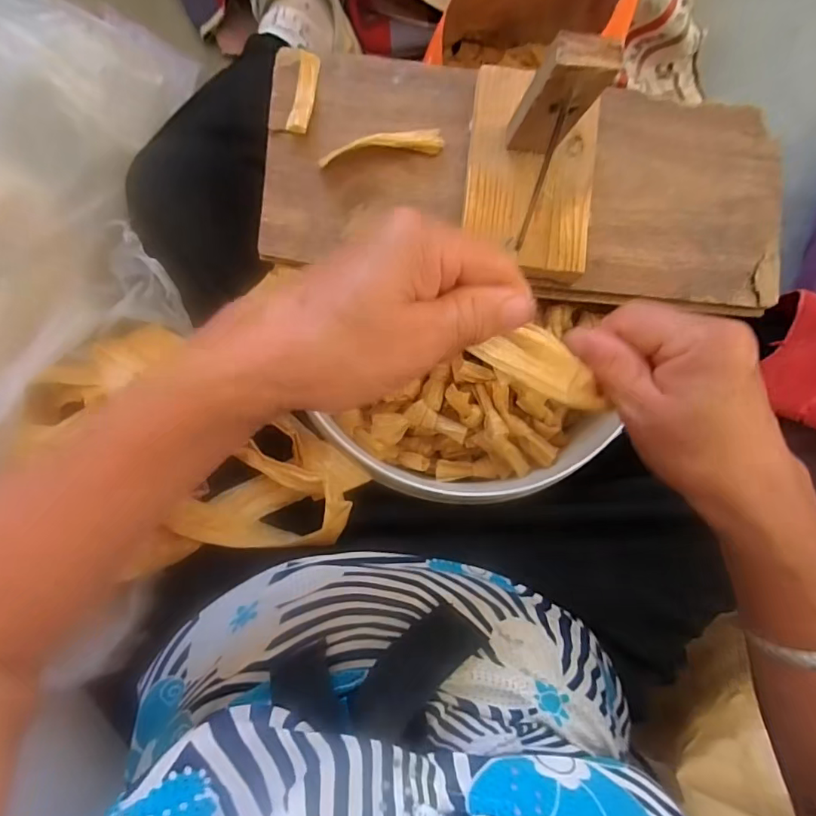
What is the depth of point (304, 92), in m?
0.353
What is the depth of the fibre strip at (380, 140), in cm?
35.5
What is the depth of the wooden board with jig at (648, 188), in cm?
31.5
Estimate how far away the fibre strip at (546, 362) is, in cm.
23.6
